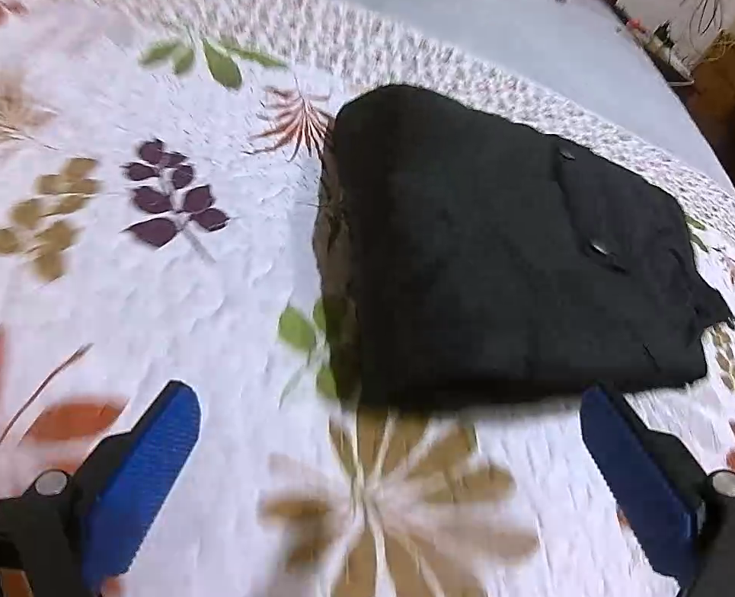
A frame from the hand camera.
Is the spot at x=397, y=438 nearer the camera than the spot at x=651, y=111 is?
yep
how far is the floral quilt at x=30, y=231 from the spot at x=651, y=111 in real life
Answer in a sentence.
The spot at x=651, y=111 and the floral quilt at x=30, y=231 sit about 102.3 centimetres from each other.
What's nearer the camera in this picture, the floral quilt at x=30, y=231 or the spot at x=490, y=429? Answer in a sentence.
For the floral quilt at x=30, y=231 versus the spot at x=490, y=429, closer to the camera is the floral quilt at x=30, y=231.
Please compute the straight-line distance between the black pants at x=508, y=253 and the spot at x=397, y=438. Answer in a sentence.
Taking depth into account, the black pants at x=508, y=253 and the spot at x=397, y=438 are 11.8 centimetres apart.
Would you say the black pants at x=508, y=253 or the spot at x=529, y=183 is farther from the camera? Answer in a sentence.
Of the black pants at x=508, y=253 and the spot at x=529, y=183, the more distant from the viewpoint is the spot at x=529, y=183.
